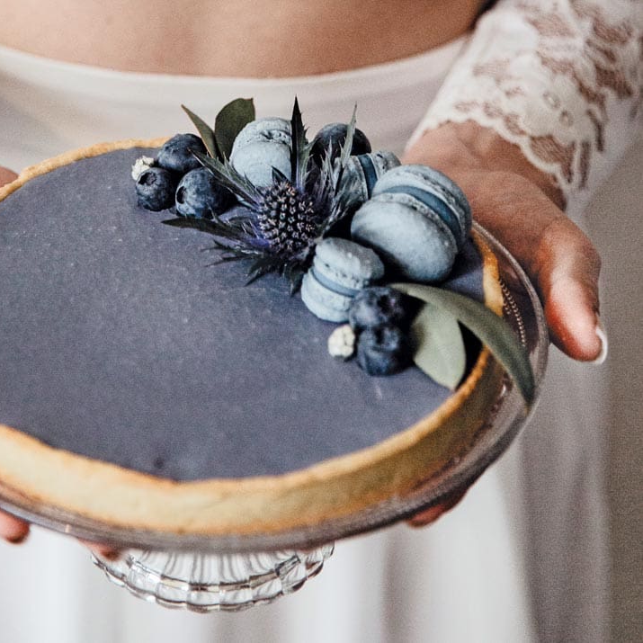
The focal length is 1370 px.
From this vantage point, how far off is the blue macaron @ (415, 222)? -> 49.5 centimetres
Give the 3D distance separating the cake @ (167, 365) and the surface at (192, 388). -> 1.4 centimetres
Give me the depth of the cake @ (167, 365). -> 48.8 centimetres
